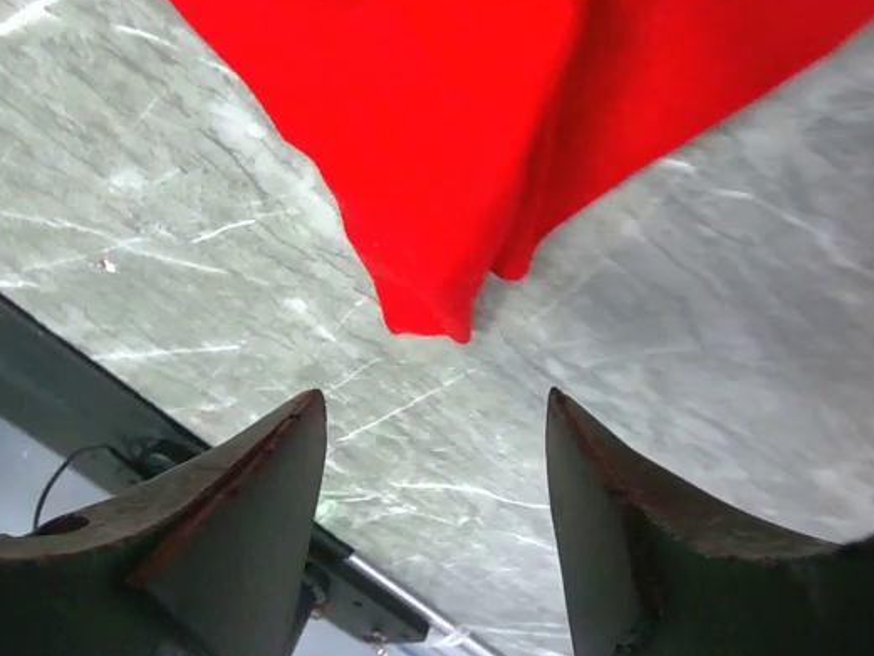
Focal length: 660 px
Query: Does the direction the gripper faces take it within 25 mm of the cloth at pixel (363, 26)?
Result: No.
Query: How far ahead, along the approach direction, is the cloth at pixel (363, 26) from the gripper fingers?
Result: 64 mm.
